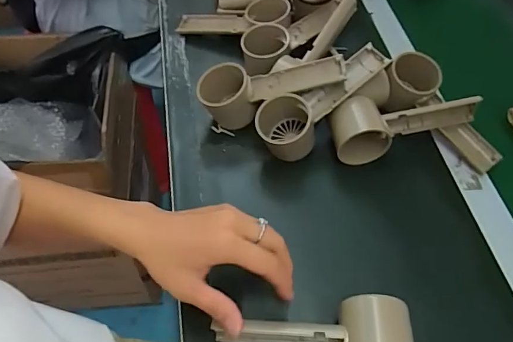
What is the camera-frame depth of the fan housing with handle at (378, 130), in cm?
47.4
